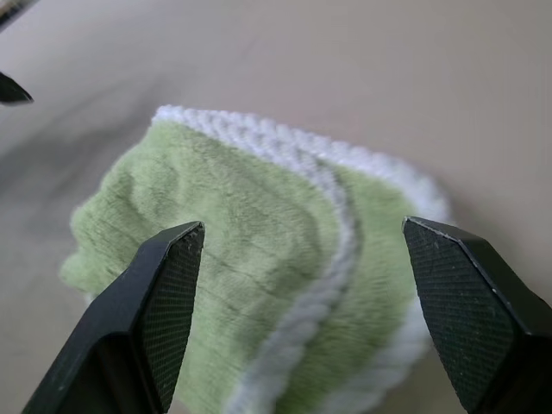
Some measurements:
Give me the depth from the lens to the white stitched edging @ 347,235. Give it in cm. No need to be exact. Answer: around 13 centimetres
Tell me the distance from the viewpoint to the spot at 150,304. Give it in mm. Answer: around 62 millimetres
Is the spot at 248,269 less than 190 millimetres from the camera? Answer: yes
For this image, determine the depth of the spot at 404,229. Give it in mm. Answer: around 102 millimetres
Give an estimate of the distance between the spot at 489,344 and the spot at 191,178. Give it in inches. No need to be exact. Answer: around 5 inches
